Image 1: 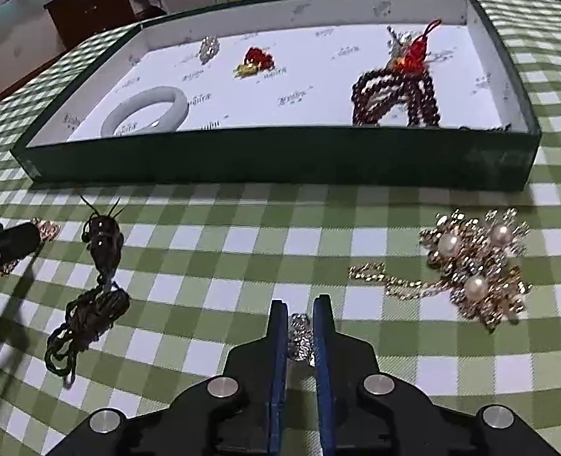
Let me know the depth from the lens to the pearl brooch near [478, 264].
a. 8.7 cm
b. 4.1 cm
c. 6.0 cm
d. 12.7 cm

d. 12.7 cm

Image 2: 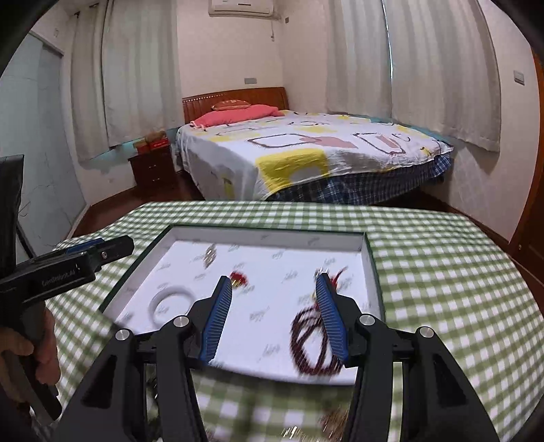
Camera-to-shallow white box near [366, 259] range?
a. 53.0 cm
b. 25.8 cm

b. 25.8 cm

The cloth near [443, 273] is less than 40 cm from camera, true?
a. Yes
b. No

a. Yes

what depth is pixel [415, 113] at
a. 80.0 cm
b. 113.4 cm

b. 113.4 cm

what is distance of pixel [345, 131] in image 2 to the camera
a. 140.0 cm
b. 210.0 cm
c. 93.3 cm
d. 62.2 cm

c. 93.3 cm

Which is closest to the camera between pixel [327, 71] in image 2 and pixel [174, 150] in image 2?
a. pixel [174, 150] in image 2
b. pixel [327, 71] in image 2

b. pixel [327, 71] in image 2

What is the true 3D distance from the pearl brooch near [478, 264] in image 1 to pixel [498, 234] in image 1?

1.3 cm

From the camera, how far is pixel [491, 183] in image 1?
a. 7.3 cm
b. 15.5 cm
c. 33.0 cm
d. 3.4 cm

b. 15.5 cm

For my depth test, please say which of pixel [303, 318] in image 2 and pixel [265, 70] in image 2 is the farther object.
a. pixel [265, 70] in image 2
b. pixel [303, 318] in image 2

a. pixel [265, 70] in image 2

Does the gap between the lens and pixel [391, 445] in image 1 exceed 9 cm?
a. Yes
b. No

b. No

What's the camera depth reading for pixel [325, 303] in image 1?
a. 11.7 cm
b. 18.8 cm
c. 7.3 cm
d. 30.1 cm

a. 11.7 cm

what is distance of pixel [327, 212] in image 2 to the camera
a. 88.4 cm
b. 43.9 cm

b. 43.9 cm

